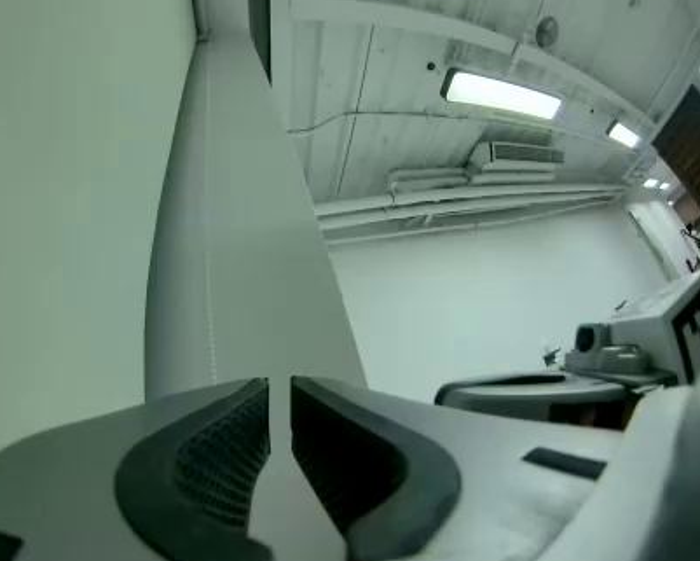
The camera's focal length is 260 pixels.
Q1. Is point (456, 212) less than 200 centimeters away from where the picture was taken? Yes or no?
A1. no

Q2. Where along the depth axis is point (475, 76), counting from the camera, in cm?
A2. 124.1 centimeters

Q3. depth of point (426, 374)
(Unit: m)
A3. 2.058 meters

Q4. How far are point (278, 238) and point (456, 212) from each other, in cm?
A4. 241.8 centimeters

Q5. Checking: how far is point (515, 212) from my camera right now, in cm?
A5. 296.2 centimeters

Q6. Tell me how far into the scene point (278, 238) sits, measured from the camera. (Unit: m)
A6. 0.331 meters

